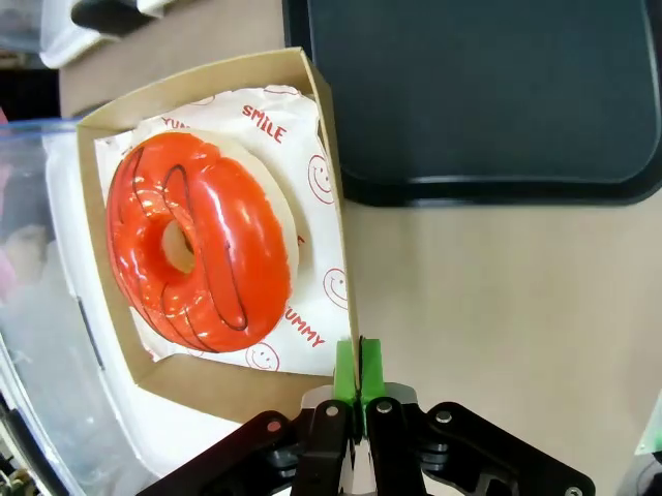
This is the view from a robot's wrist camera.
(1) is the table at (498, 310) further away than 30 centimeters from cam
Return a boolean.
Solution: false
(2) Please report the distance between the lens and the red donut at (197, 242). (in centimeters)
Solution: It's roughly 13.1 centimeters from the lens.
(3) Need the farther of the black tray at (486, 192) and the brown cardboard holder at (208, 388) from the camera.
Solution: the black tray
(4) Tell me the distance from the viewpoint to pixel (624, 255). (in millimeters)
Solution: The camera is 202 millimeters from pixel (624, 255).
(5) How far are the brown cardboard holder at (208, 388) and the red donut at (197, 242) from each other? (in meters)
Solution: Just about 0.086 meters.
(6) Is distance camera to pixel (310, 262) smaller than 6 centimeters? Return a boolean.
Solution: false
